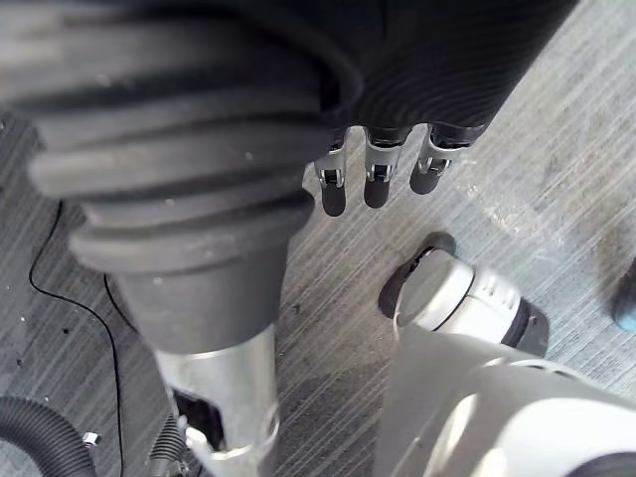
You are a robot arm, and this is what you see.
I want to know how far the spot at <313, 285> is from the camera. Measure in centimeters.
64.5cm.
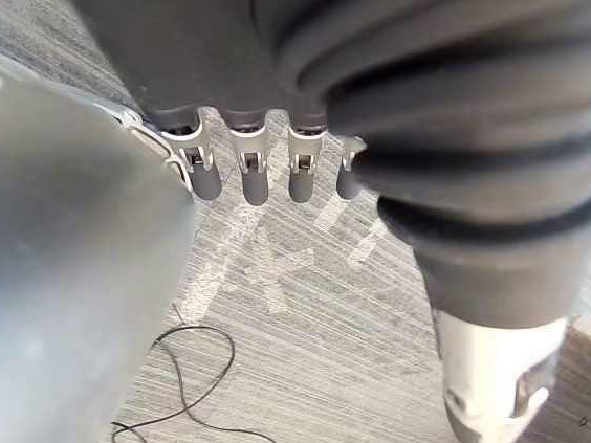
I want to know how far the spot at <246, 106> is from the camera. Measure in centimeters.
9.3cm.
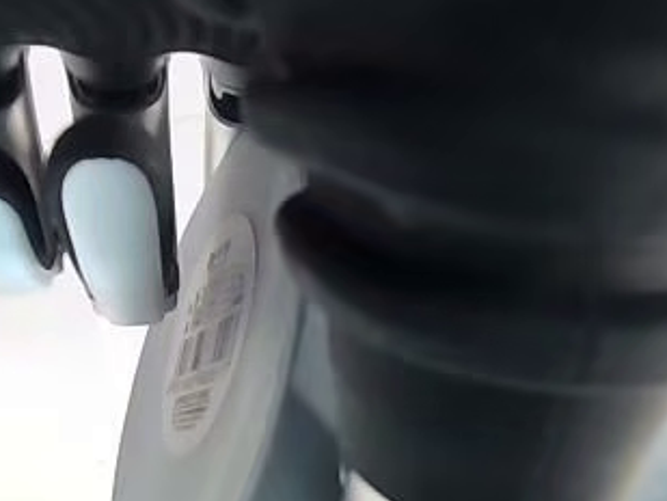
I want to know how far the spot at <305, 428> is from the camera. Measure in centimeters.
8.1cm.
